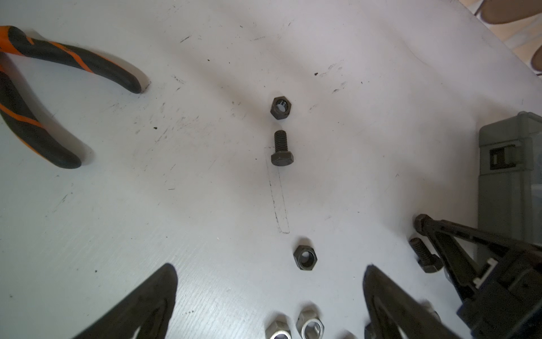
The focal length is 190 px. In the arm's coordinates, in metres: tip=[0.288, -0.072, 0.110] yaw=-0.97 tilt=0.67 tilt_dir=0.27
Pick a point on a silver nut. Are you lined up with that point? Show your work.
Silver nut: pixel (309, 325)
Spot straight below the gripper: (243, 240)
Error right in the image ≈ 0.066 m
Error up in the image ≈ -0.078 m
Image right, in the arm's axes = (cos(yaw), sin(yaw)) = (cos(-0.97), sin(-0.97)) = (0.565, -0.825)
Image up, in the arm's axes = (-sin(yaw), cos(yaw)) = (0.825, 0.565)
Move = error right × image right + error up × image up = 0.066 × (0.565, -0.825) + (-0.078) × (0.825, 0.565) = (-0.027, -0.099) m
New position = tip + move = (0.288, -0.072) + (-0.027, -0.099) = (0.261, -0.171) m
Distance to move = √((-0.027)² + (-0.099)²) = 0.103 m
Lined up (within 0.02 m)? 0.103 ≥ 0.02, so no
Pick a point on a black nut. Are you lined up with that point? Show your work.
Black nut: pixel (305, 258)
Spot straight below the gripper: (243, 240)
Error right in the image ≈ 0.065 m
Error up in the image ≈ -0.019 m
Image right, in the arm's axes = (cos(yaw), sin(yaw)) = (cos(-0.97), sin(-0.97)) = (0.565, -0.825)
Image up, in the arm's axes = (-sin(yaw), cos(yaw)) = (0.825, 0.565)
Move = error right × image right + error up × image up = 0.065 × (0.565, -0.825) + (-0.019) × (0.825, 0.565) = (0.021, -0.064) m
New position = tip + move = (0.288, -0.072) + (0.021, -0.064) = (0.309, -0.136) m
Distance to move = √(0.021² + (-0.064)²) = 0.067 m
Lined up (within 0.02 m)? 0.067 ≥ 0.02, so no
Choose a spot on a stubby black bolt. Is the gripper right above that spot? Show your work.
Stubby black bolt: pixel (283, 157)
Spot straight below the gripper: (243, 240)
Error right in the image ≈ 0.035 m
Error up in the image ≈ 0.078 m
Image right, in the arm's axes = (cos(yaw), sin(yaw)) = (cos(-0.97), sin(-0.97)) = (0.565, -0.825)
Image up, in the arm's axes = (-sin(yaw), cos(yaw)) = (0.825, 0.565)
Move = error right × image right + error up × image up = 0.035 × (0.565, -0.825) + 0.078 × (0.825, 0.565) = (0.084, 0.015) m
New position = tip + move = (0.288, -0.072) + (0.084, 0.015) = (0.372, -0.057) m
Distance to move = √(0.084² + 0.015²) = 0.085 m
Lined up (within 0.02 m)? 0.085 ≥ 0.02, so no
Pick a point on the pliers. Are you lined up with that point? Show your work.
Pliers: pixel (85, 57)
Spot straight below the gripper: (243, 240)
Error right in the image ≈ -0.143 m
Error up in the image ≈ 0.152 m
Image right, in the arm's axes = (cos(yaw), sin(yaw)) = (cos(-0.97), sin(-0.97)) = (0.565, -0.825)
Image up, in the arm's axes = (-sin(yaw), cos(yaw)) = (0.825, 0.565)
Move = error right × image right + error up × image up = -0.143 × (0.565, -0.825) + 0.152 × (0.825, 0.565) = (0.045, 0.204) m
New position = tip + move = (0.288, -0.072) + (0.045, 0.204) = (0.333, 0.132) m
Distance to move = √(0.045² + 0.204²) = 0.209 m
Lined up (within 0.02 m)? 0.209 ≥ 0.02, so no
